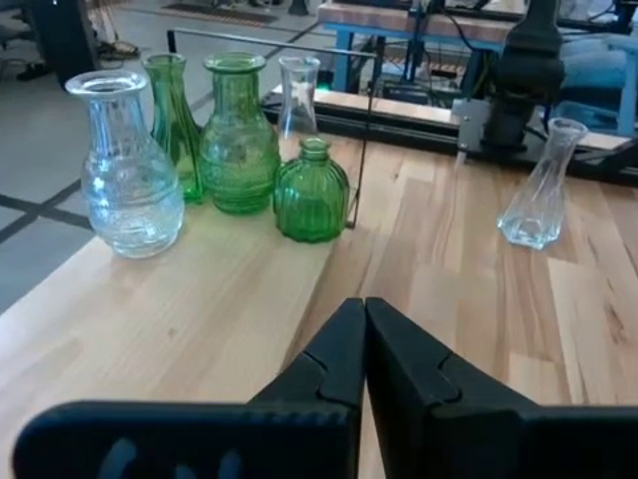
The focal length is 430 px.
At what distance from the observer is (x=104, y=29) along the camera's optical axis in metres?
3.78

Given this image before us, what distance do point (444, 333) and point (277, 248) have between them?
0.16 m

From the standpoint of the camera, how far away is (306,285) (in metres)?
0.34

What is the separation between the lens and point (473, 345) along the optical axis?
13.99 inches

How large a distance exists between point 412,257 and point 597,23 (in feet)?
5.57

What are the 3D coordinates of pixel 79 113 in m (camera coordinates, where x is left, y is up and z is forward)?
(1.550, 0.812, 2.807)

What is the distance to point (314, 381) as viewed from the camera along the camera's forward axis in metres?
0.06

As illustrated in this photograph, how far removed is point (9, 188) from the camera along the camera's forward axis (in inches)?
82.16

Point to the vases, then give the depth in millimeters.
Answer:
(238, 133), 365 millimeters

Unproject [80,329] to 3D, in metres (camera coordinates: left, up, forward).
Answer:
(0.162, -0.061, 0.293)

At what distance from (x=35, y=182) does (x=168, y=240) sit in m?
2.20

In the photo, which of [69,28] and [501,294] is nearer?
[501,294]

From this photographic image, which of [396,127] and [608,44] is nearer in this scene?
[396,127]

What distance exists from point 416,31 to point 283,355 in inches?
59.96

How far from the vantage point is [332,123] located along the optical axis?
0.67 m

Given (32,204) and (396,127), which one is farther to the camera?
(32,204)

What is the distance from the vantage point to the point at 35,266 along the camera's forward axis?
1.66m

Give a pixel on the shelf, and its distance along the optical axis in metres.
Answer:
(178,313), 0.308 metres

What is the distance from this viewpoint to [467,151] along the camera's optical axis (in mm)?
615
